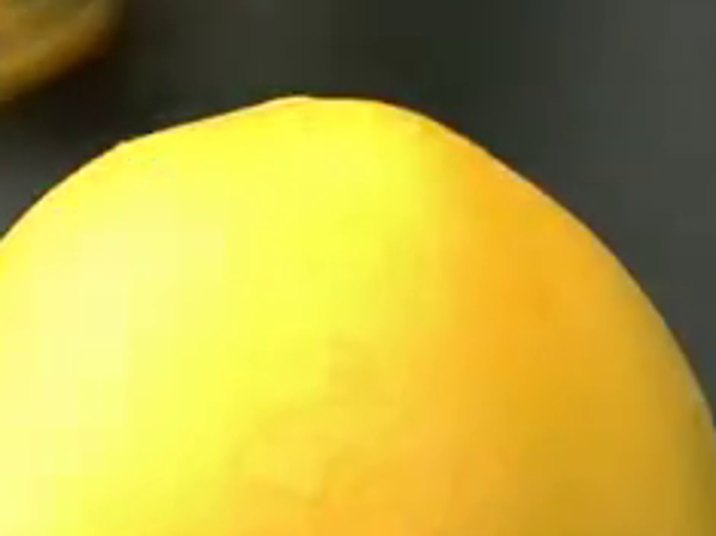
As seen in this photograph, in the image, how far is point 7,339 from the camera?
65 millimetres

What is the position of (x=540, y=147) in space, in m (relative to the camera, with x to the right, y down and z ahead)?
(0.048, -0.033, 0.291)

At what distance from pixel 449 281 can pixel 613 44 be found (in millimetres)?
244

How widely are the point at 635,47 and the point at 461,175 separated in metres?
0.23

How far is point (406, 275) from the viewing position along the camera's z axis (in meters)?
0.07

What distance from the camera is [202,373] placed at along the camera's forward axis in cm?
6.1

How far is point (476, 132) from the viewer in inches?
11.80

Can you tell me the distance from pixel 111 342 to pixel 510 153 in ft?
0.79

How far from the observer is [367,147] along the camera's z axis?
0.242ft

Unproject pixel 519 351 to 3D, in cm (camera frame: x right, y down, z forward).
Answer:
(1.0, 0.5, 6.6)

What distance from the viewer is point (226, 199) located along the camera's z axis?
0.07m

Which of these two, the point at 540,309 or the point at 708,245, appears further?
the point at 708,245

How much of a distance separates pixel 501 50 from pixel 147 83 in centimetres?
12.2

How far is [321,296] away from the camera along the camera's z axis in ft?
0.21

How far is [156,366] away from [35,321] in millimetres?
10

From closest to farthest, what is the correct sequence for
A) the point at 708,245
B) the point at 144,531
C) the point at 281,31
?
the point at 144,531 < the point at 708,245 < the point at 281,31

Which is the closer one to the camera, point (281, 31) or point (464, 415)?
point (464, 415)

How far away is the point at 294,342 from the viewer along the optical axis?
0.06 metres

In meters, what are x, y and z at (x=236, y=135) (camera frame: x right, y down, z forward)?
(-0.009, -0.010, 0.075)

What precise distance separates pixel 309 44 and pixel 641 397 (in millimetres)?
274

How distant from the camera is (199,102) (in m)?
0.34

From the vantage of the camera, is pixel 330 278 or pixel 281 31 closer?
pixel 330 278

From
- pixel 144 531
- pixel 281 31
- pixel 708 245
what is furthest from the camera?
pixel 281 31
